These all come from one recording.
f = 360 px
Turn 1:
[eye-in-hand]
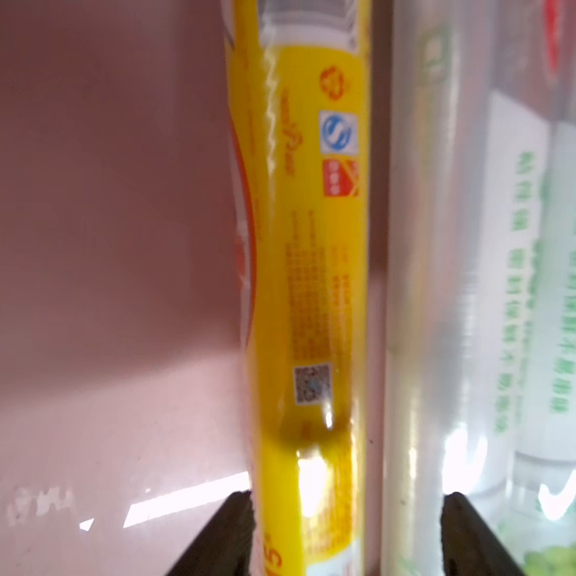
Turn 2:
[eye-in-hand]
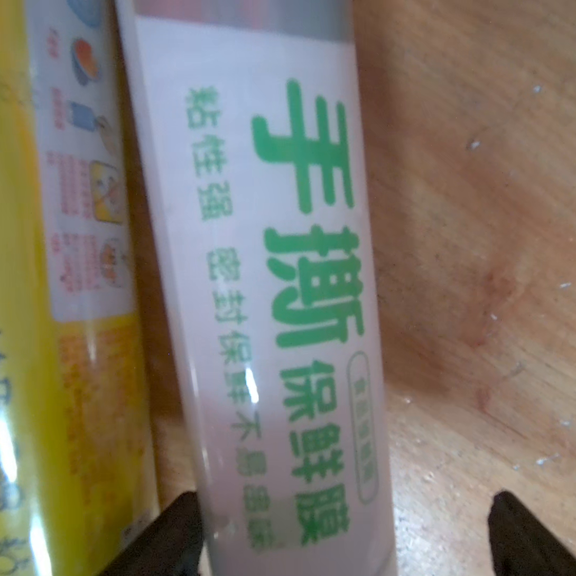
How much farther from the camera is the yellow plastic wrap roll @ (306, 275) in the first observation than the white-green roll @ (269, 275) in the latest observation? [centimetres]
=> 2.2
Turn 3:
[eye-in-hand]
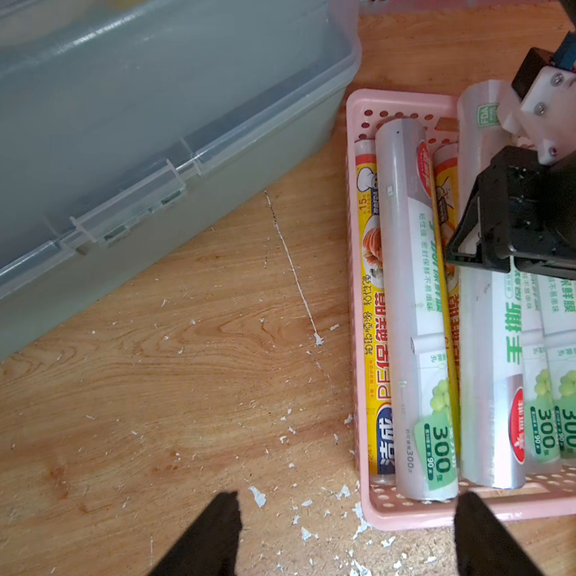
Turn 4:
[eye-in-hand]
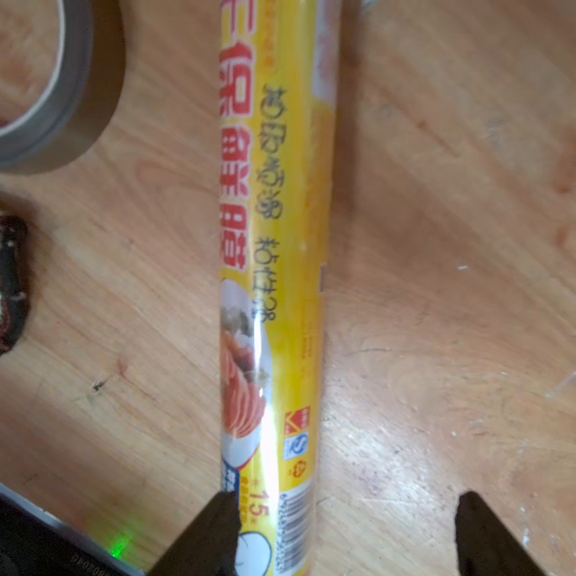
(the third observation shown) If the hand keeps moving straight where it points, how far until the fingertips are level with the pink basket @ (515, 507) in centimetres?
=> 10.9
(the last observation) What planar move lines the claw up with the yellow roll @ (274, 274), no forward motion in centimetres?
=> 2.3 to the left, 4.2 up
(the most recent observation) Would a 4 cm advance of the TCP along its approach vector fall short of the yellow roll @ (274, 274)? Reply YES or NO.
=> YES
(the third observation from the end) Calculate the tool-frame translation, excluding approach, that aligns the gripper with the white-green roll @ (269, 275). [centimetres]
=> 1.3 to the left, 6.3 up
